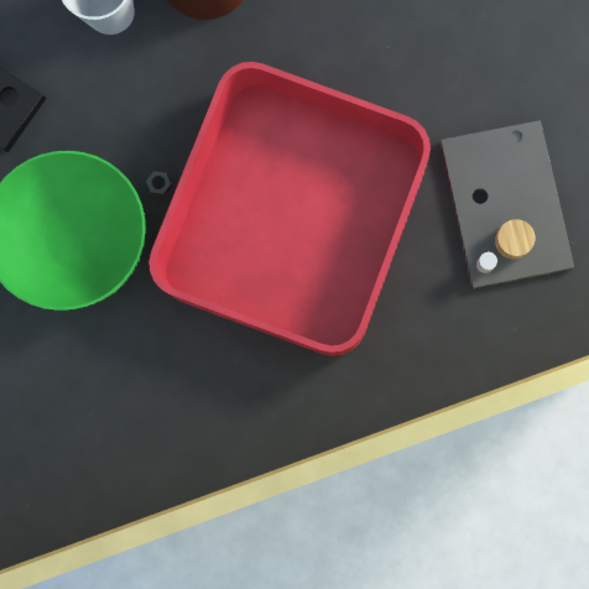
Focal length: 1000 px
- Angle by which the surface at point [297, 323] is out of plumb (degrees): 90°
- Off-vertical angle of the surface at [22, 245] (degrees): 56°
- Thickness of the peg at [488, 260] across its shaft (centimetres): 2.0 centimetres
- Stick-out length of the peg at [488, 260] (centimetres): 3.0 centimetres
